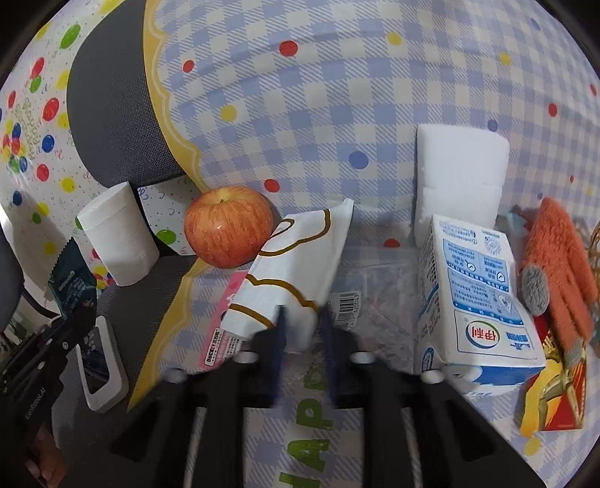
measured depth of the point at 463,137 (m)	0.112
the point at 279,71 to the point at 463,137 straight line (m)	0.132
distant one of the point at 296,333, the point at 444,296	point at 296,333
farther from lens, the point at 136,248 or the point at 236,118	point at 136,248
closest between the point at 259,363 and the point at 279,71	point at 259,363
